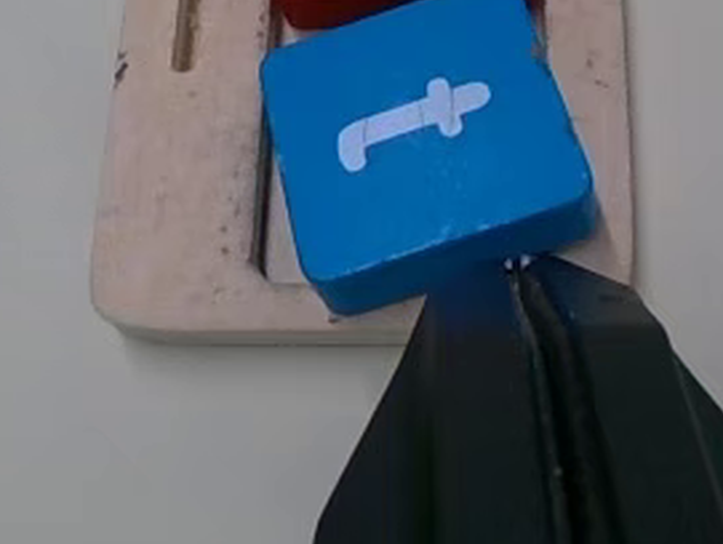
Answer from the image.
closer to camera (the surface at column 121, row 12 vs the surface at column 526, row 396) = surface at column 526, row 396
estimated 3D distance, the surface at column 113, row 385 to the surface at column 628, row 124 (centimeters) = 7.2
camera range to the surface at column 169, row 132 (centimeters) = 13.7
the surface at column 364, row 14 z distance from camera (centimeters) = 13.1
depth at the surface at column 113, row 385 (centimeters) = 13.3
